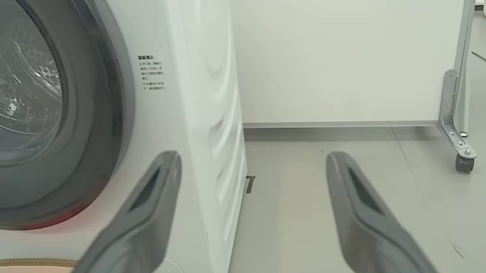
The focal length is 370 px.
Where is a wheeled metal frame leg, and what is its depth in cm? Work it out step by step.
Pixel: (466, 156)
Edge pixels: (443, 80), (464, 171)
Size in the image = √((464 - 443)² + (171 - 80)²) = 93 px
Physical size ≈ 24.9 cm
Depth = focal length · physical size / size in the image = 370 · 24.9 / 93 = 99.1 cm
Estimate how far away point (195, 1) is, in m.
0.514
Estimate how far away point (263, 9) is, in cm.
97.9
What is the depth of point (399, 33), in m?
0.959
